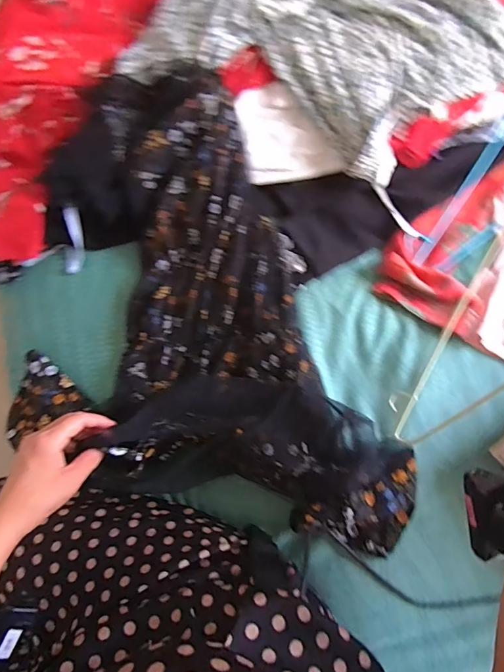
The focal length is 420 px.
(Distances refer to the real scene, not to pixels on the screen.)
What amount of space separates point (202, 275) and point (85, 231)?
0.201m

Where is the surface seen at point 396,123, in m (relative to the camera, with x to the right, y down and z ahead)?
(0.213, -0.314, 0.640)

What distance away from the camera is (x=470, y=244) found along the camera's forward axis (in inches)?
24.97

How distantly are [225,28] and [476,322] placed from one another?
56.3 cm

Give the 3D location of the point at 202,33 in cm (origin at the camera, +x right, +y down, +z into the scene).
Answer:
(-7.6, -45.7, 65.2)

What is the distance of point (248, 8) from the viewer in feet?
2.103

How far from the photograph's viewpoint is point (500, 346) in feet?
1.907

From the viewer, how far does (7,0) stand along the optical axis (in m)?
0.726

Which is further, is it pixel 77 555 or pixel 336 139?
pixel 336 139

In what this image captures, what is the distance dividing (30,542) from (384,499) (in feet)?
1.353

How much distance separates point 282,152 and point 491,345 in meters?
0.413

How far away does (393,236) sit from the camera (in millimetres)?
635

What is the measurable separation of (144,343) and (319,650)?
15.66 inches

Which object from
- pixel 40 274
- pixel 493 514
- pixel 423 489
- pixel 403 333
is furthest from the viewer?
pixel 40 274

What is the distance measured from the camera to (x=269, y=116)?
66.4 centimetres

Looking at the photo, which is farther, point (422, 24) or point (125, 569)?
point (422, 24)

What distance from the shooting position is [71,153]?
60.6 cm

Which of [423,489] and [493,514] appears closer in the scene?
[493,514]

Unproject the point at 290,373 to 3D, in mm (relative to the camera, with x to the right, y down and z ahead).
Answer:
(48, 47, 530)

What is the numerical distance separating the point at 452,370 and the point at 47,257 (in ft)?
2.013

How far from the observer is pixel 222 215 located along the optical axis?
0.601m

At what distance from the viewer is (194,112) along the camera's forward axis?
58.5cm

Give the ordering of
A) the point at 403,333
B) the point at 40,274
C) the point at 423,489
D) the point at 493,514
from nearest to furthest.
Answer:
the point at 493,514 → the point at 423,489 → the point at 403,333 → the point at 40,274
